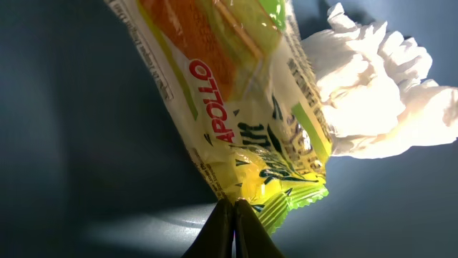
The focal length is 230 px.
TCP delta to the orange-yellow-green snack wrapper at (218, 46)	0.1 in to the left, then 2.5 in up, then 0.1 in forward
